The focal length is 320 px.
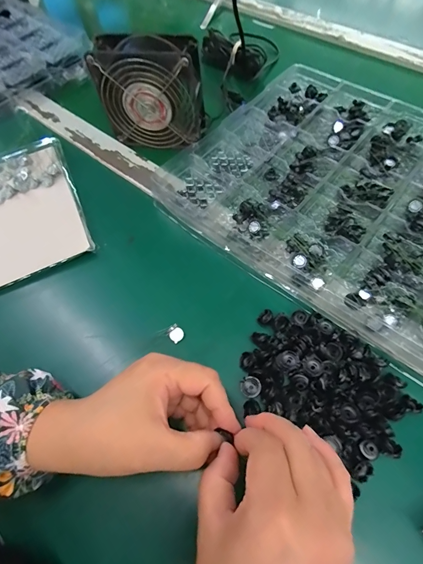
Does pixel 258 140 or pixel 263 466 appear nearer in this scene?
pixel 263 466

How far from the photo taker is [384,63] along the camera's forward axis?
1.726 feet

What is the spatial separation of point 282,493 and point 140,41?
0.441 m

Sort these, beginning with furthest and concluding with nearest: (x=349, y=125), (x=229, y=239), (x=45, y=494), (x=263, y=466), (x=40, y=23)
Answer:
(x=40, y=23)
(x=349, y=125)
(x=229, y=239)
(x=45, y=494)
(x=263, y=466)

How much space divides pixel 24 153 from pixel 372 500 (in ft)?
1.729

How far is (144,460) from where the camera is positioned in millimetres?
187

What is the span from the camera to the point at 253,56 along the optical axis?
51.3 centimetres

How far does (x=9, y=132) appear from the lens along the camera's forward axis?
458 mm

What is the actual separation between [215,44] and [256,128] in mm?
243

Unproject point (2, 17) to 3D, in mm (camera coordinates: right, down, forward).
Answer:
(-395, -501, 607)

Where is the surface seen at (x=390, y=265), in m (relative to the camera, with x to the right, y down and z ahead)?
(0.171, -0.016, 0.306)

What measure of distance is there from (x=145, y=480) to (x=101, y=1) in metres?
1.214

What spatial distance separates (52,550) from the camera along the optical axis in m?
0.232

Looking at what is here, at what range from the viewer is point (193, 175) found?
370mm

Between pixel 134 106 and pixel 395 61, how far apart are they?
1.426ft

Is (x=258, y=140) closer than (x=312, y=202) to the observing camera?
No

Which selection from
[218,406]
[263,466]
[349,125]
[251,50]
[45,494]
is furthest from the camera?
[251,50]

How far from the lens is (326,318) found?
291mm

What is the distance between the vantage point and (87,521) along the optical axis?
24.3cm

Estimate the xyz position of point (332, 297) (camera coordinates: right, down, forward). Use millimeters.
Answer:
(114, 15, 301)

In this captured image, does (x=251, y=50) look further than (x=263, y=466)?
Yes

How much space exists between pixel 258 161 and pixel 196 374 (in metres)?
0.284

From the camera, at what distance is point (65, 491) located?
0.245m
